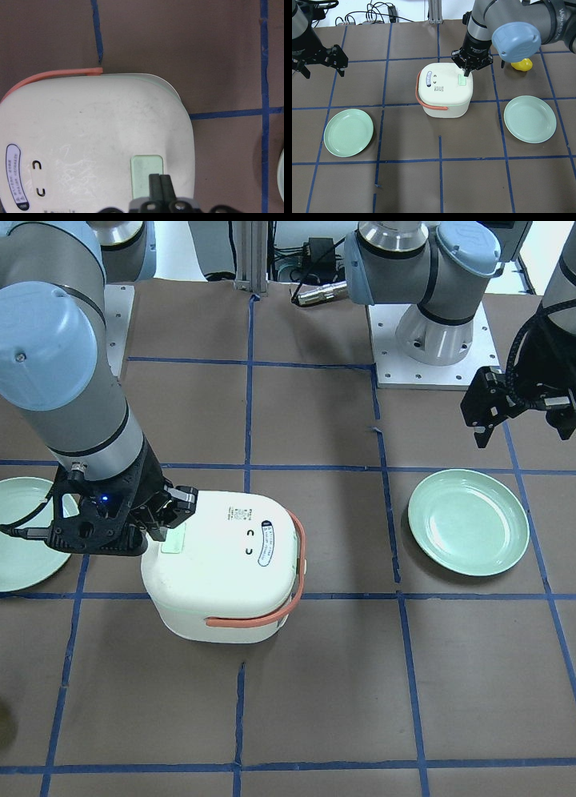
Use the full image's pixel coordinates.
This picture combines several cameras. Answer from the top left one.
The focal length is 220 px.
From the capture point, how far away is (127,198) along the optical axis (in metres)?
0.180

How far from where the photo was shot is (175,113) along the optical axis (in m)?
0.173

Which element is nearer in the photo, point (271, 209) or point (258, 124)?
point (258, 124)

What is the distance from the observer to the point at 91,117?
0.564ft

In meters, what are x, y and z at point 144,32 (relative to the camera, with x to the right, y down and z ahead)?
(0.003, -0.112, 0.333)

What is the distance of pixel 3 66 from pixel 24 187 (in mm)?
264

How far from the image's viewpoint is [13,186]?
19.3cm

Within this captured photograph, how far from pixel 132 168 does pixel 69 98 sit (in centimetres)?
7.5

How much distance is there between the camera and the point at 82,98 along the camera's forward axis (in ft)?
0.568

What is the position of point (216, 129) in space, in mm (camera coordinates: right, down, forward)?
(119, 38, 347)

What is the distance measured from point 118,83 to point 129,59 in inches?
6.93

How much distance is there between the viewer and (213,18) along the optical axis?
1.035 ft

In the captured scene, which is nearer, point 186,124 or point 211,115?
point 186,124

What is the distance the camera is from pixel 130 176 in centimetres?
17.6

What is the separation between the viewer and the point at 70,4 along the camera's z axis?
339mm

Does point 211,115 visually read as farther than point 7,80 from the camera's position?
No

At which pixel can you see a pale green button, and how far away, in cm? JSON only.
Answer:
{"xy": [146, 169], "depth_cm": 17.3}

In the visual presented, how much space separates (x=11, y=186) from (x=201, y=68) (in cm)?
28.0
